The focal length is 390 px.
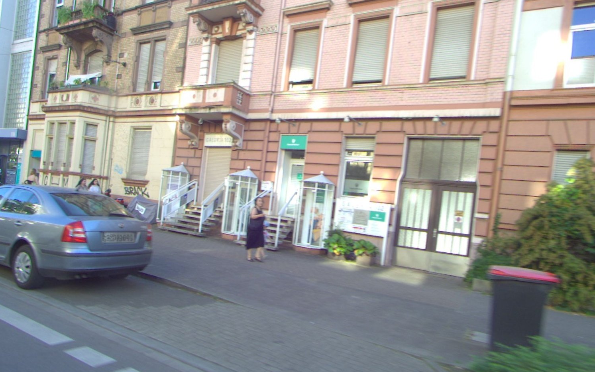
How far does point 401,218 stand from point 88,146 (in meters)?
14.7

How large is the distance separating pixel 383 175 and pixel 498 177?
3.10m

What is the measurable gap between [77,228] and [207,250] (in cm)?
538

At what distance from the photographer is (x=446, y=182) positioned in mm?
11526

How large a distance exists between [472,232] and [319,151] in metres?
5.28

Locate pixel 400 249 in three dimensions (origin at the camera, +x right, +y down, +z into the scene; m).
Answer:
(3.12, 1.88, 11.99)

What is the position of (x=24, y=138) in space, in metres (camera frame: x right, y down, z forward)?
(-15.92, -2.67, 22.60)

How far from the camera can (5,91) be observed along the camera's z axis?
25703 mm

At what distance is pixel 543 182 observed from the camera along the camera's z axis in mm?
10214

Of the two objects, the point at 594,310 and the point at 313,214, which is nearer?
the point at 594,310

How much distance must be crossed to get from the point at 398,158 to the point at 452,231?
2.56 m

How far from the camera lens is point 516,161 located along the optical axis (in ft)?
34.5

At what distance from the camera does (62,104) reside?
18.9m

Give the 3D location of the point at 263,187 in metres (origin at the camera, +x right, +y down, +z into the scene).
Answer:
(-1.24, 0.08, 14.04)

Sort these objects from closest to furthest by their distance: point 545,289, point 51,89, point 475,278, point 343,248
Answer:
point 545,289 < point 475,278 < point 343,248 < point 51,89

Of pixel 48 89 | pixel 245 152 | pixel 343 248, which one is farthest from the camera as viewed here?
pixel 48 89

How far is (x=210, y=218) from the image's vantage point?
14.1m

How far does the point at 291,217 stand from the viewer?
14.6 meters

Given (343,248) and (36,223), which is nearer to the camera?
(36,223)

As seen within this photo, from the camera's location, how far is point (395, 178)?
11974 mm

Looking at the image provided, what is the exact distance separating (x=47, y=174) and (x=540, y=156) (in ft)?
67.4

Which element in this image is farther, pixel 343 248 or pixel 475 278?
pixel 343 248

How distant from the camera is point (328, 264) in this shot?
10.7 metres
